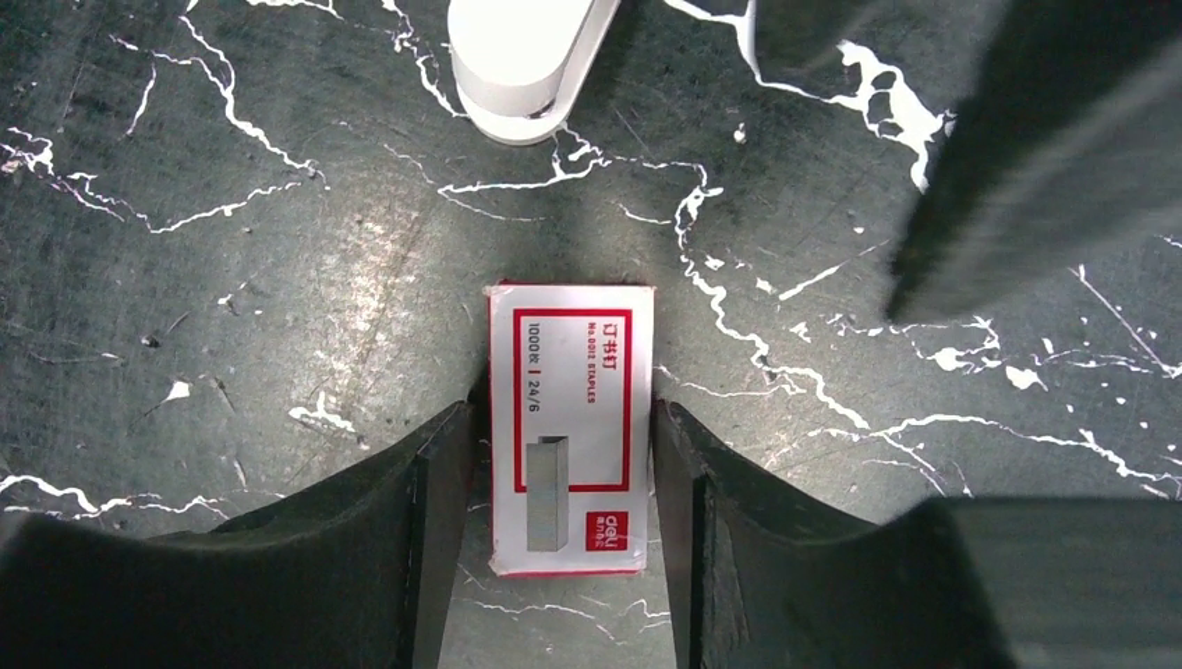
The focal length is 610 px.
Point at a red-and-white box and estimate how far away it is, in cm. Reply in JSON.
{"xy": [572, 349], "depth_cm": 14.0}
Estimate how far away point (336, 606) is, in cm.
6.7
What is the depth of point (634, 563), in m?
0.148
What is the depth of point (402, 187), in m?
0.145
